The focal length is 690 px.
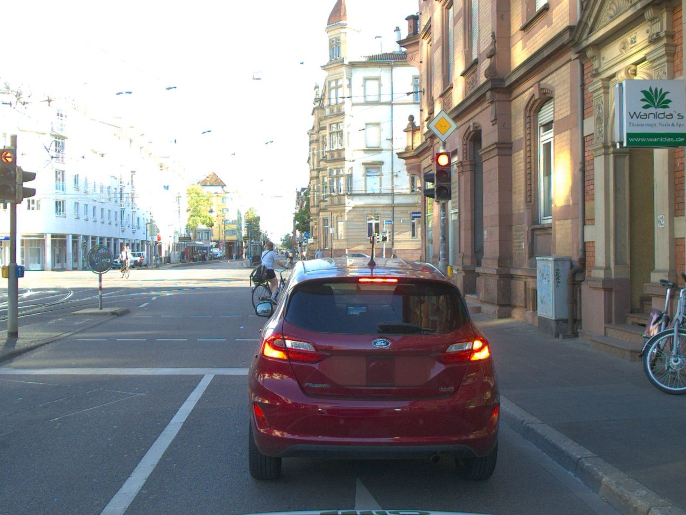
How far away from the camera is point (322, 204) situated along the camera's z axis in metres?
69.8

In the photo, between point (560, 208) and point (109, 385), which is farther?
point (560, 208)

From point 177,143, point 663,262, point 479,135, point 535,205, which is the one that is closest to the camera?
point 663,262

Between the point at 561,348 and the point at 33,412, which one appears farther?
the point at 561,348

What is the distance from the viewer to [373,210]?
62812 mm

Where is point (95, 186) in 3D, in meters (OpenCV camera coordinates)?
(-27.77, -7.60, 77.38)

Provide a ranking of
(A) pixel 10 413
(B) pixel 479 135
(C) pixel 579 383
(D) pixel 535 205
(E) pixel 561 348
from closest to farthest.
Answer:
1. (A) pixel 10 413
2. (C) pixel 579 383
3. (E) pixel 561 348
4. (D) pixel 535 205
5. (B) pixel 479 135

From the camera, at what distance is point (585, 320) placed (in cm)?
1116

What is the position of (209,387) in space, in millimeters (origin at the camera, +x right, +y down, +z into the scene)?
(-1516, 1411, 7879)

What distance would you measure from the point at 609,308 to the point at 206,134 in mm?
17857

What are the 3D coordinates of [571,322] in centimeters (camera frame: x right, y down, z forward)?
(374, 100, 1138)

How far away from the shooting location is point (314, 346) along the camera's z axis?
442 centimetres

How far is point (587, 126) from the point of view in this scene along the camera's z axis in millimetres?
10928

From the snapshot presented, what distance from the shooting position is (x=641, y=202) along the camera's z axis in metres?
10.3

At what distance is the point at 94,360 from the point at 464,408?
6930 mm

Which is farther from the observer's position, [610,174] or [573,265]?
[573,265]

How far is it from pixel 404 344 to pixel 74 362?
6.92 metres

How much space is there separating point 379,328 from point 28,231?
66623 millimetres

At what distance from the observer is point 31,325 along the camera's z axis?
1384 centimetres

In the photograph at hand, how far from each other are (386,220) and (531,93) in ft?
162

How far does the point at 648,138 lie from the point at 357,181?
55.5 m

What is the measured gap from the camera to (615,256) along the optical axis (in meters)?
10.2

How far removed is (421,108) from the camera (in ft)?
79.8
